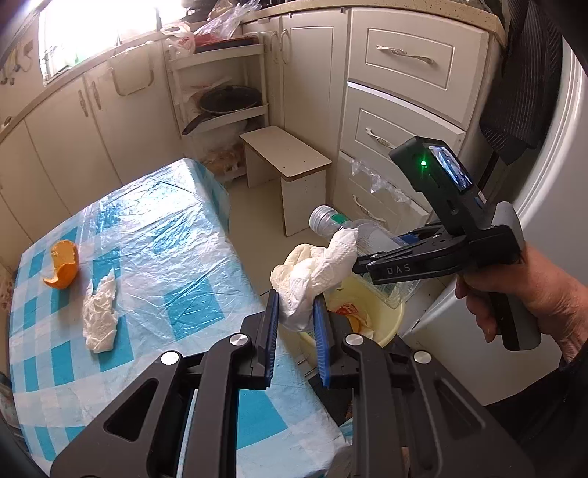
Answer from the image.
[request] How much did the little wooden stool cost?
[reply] Can't tell from the photo
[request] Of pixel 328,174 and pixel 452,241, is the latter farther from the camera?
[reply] No.
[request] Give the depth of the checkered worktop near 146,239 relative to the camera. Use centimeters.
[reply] About 25.6 cm.
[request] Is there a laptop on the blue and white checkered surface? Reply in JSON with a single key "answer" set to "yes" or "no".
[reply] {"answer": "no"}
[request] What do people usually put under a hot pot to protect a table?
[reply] A trivet or heat mat
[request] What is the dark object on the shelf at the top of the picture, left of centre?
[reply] A frying pan
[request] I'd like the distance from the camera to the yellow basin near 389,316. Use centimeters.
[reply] About 40.8 cm.
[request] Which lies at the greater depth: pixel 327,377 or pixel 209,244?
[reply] Pixel 209,244.
